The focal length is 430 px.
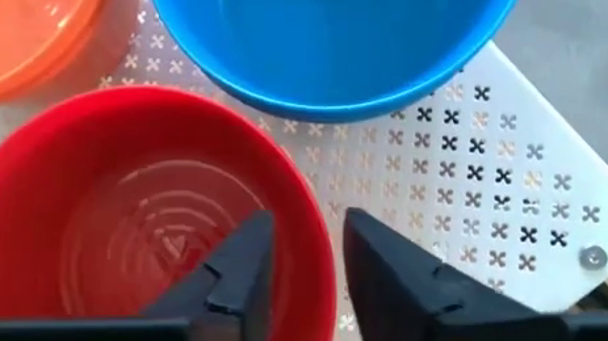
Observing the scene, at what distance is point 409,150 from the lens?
7.13 inches

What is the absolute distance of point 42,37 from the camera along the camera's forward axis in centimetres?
19.1

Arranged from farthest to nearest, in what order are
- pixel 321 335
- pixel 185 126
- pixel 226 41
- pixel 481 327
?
pixel 226 41 → pixel 185 126 → pixel 321 335 → pixel 481 327

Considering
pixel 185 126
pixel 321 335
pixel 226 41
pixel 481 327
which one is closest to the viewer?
pixel 481 327

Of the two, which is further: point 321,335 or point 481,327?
point 321,335

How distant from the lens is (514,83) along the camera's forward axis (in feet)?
0.593

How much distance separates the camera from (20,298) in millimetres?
147

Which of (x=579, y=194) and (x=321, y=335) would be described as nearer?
(x=321, y=335)

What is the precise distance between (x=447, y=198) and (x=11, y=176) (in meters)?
0.161

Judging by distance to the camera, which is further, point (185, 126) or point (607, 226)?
point (607, 226)

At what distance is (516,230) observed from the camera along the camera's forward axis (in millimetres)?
177

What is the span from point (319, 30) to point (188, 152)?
7.6cm

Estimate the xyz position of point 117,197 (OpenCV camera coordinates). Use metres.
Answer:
(-0.077, 0.011, 0.170)

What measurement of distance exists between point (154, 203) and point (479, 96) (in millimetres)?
143

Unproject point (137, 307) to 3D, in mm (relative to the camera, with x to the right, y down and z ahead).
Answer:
(-70, 58, 176)

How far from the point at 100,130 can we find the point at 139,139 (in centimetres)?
1.5

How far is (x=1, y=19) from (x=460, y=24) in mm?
207

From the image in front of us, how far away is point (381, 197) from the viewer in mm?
180

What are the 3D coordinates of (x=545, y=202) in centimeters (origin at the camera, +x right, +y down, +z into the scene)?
(9.5, 1.3, 17.7)

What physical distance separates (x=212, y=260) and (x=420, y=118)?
131 mm

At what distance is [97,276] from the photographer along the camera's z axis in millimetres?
172

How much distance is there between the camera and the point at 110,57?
0.177 meters

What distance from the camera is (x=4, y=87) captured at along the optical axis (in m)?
0.138
